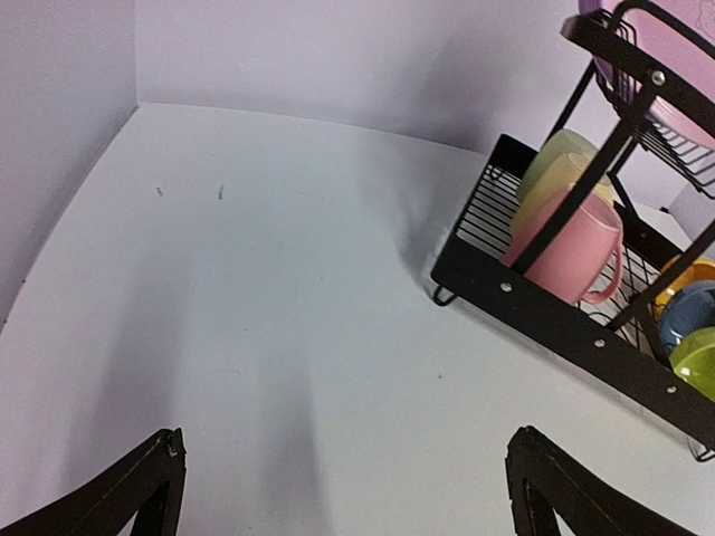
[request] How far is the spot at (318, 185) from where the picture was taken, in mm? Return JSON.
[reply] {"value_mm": 397}
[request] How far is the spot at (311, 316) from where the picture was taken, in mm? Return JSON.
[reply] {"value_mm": 284}
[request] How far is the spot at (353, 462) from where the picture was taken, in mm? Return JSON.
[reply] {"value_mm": 216}
